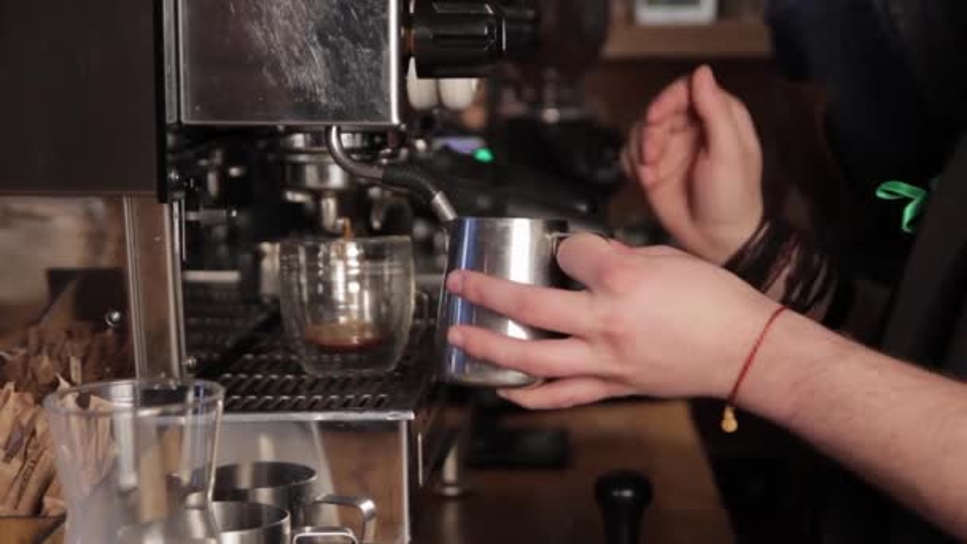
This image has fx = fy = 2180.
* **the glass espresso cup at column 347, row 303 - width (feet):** 0.3
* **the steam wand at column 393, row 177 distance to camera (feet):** 4.2
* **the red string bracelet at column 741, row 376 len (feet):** 0.3
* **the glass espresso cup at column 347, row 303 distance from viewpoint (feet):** 4.6
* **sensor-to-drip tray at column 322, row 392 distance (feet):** 4.4
